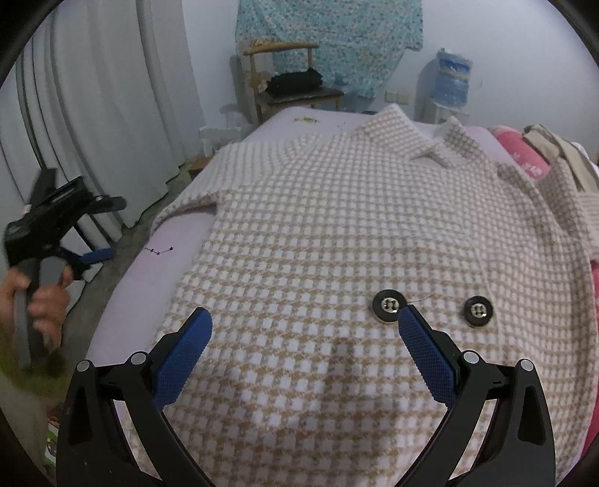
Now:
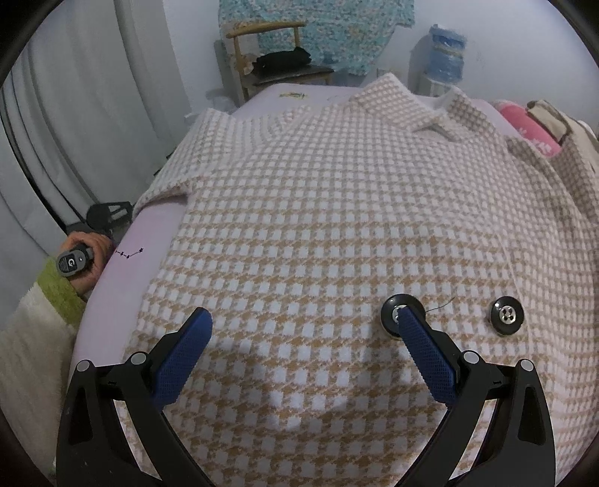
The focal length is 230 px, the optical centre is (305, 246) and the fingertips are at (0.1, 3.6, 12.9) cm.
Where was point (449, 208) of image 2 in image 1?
[434, 225]
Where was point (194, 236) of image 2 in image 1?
[224, 240]
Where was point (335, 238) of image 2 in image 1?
[339, 246]
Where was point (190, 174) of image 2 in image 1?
[219, 187]
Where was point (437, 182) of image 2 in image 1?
[426, 205]
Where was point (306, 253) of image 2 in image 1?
[316, 257]
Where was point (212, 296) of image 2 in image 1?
[239, 287]
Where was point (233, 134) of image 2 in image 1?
[255, 157]
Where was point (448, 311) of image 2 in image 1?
[427, 304]
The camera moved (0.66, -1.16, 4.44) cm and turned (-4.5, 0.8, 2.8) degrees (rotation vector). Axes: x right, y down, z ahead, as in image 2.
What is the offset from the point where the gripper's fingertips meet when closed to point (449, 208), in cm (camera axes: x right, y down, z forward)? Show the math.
In image 1: (434, 225)
Lens distortion: too large to triangulate
Depth by eye ≈ 16.8 cm
Right of the camera ≈ 12.3 cm
Down from the camera ≈ -3.3 cm
Offset = (right, down, depth) − fingertips = (12.3, -3.3, 16.8) − (0.1, 3.6, 12.9) = (12.2, -6.9, 3.9) cm
If I closed now, would that point be between the fingertips? no
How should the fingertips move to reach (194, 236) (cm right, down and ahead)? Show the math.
In image 1: (224, 240)
Lens distortion: too large to triangulate
Depth by eye ≈ 17.8 cm
Right of the camera ≈ -9.3 cm
Down from the camera ≈ -0.8 cm
Offset = (right, down, depth) − fingertips = (-9.3, -0.8, 17.8) − (0.1, 3.6, 12.9) = (-9.4, -4.4, 4.9) cm
If I closed now, would that point be between the fingertips? no
